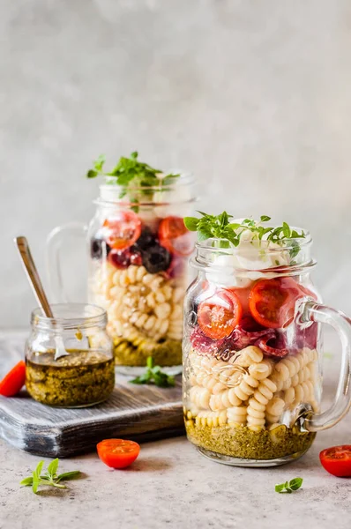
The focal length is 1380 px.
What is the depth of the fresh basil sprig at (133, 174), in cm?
91.1
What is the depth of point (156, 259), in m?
0.90
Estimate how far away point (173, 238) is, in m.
0.91
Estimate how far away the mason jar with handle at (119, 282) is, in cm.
91.1
